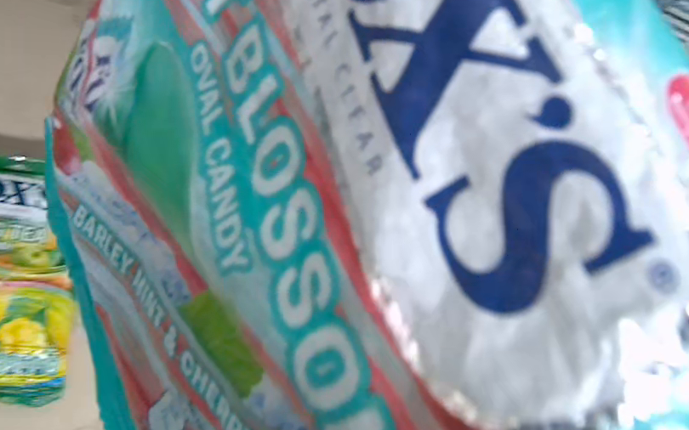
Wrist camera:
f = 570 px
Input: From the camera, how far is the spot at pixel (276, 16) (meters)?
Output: Its depth is about 0.085 meters.
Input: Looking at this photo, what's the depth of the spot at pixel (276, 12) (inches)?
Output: Somewhere near 3.4 inches.
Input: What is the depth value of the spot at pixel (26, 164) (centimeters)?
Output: About 46.5 centimeters.
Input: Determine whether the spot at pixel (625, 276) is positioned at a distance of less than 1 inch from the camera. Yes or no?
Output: No
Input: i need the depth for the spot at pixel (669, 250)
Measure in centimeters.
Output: 6.0 centimeters or so.
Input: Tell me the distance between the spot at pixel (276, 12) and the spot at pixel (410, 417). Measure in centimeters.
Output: Roughly 5.6 centimeters.
